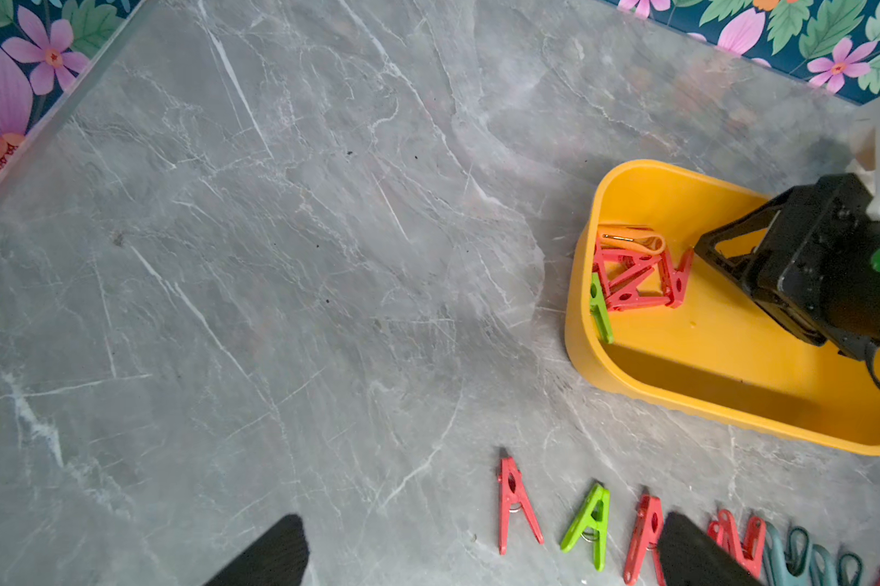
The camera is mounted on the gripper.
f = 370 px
(1) how far to the green clothespin at <592, 518> from the fingertips
Reply in plain English.
Solution: Measured from the fingertips, the green clothespin at <592, 518> is 184 mm away.
(2) how far to the red clothespin at <650, 511> from the fingertips
Reply in plain English.
Solution: Measured from the fingertips, the red clothespin at <650, 511> is 206 mm away.
